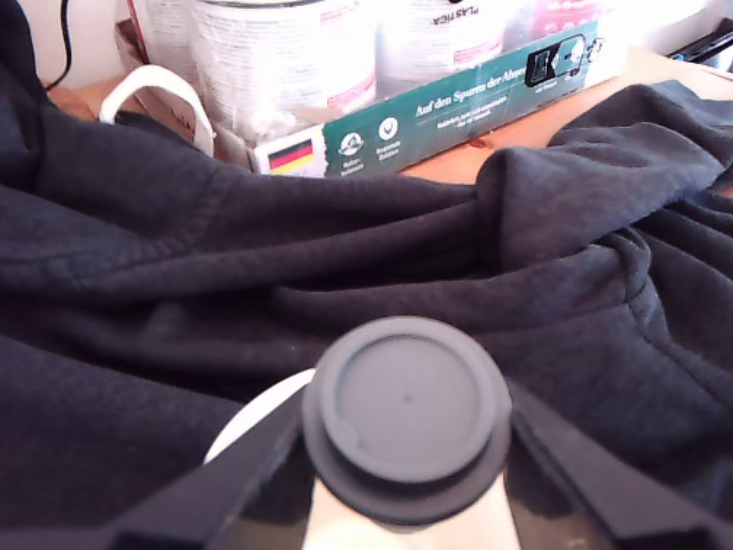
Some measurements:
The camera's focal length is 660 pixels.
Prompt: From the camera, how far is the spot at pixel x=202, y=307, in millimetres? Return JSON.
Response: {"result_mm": 303}

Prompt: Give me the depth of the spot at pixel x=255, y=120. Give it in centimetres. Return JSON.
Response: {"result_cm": 34.8}

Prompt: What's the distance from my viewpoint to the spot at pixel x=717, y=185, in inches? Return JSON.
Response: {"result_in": 14.4}

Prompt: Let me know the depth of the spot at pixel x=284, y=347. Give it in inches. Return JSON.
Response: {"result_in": 10.8}

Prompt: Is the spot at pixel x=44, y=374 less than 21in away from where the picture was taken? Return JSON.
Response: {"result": true}

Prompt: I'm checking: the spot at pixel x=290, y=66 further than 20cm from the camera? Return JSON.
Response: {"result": true}

